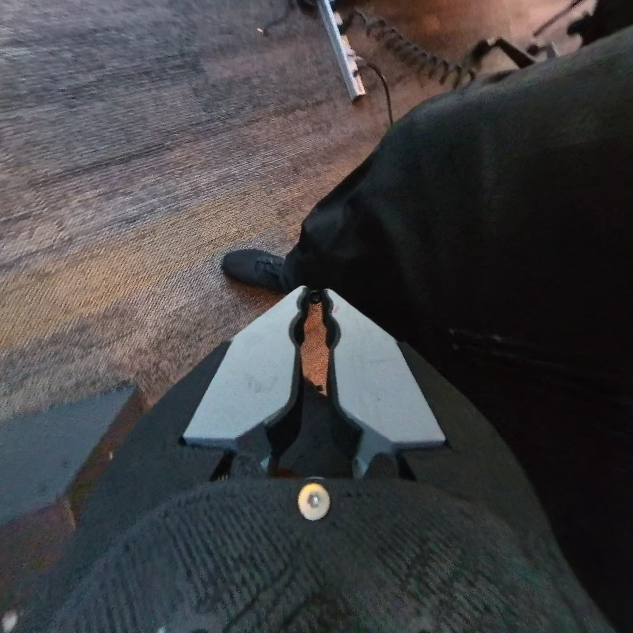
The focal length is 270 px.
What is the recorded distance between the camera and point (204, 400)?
0.242 ft

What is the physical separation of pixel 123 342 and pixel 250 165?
0.599m

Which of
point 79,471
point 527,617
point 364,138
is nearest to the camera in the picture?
point 527,617

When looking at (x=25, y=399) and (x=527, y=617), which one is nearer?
(x=527, y=617)

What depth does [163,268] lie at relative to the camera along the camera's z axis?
2.298 ft

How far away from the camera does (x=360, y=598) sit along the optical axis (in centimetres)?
3.9

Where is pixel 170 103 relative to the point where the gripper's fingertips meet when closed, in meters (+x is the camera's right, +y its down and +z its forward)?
(-0.379, -0.537, 0.536)

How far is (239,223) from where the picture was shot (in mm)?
778

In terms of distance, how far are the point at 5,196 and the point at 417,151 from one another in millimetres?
840

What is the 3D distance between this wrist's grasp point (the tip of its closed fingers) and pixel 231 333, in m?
0.681

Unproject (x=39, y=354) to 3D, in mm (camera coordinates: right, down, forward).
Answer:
(-630, 87, 603)

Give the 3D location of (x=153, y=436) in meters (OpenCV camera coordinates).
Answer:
(-0.040, 0.029, 0.065)

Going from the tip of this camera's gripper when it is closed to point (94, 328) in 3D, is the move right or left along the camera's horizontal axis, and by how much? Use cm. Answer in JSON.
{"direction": "left", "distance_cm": 53.9}

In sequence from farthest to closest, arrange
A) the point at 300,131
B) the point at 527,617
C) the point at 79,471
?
the point at 300,131 > the point at 79,471 > the point at 527,617

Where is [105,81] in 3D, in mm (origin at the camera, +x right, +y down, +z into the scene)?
(-501, -557, 630)

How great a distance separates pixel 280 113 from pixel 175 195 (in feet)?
1.357

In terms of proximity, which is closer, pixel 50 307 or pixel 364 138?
pixel 50 307

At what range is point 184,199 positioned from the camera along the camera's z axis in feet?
2.342

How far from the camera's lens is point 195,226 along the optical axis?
72.9cm

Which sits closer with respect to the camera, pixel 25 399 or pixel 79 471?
pixel 79 471

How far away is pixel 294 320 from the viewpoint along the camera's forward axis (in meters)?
0.106

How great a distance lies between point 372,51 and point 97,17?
813mm

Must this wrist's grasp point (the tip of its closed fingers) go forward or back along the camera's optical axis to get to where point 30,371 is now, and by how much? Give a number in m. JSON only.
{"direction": "forward", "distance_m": 0.446}

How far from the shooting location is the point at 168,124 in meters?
0.689

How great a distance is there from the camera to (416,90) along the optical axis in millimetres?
1032

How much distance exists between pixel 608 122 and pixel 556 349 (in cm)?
10.8
